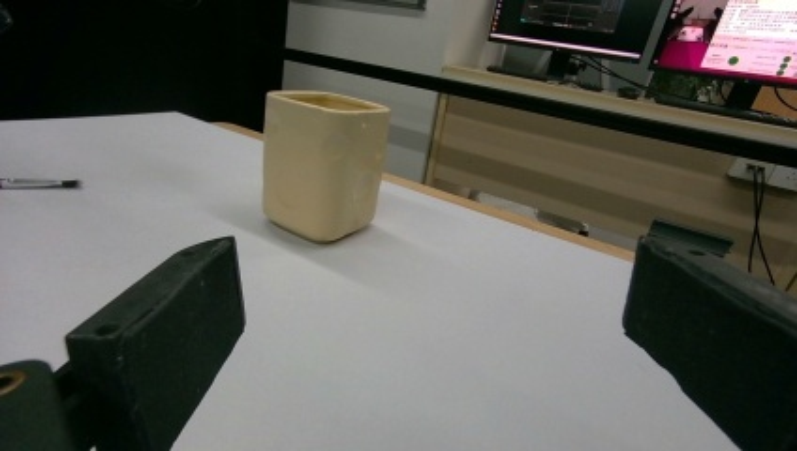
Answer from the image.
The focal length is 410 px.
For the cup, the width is 99 millimetres.
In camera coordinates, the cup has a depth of 303 millimetres.
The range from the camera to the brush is 353 millimetres.
